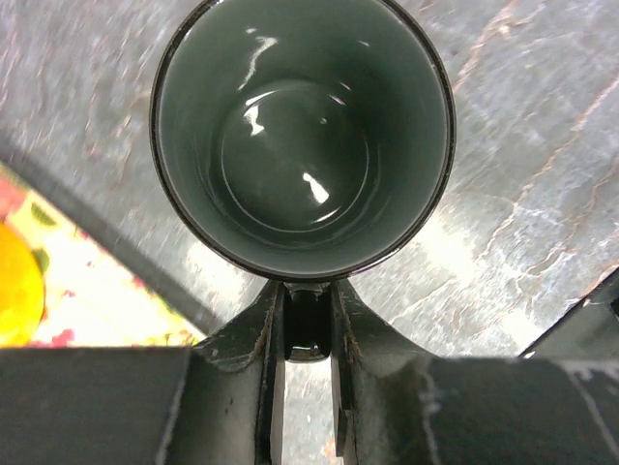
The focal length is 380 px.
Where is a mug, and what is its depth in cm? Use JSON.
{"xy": [304, 115], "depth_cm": 15.4}
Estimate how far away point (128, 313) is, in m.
0.203
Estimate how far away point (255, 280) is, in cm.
20.8
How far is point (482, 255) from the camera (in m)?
0.215
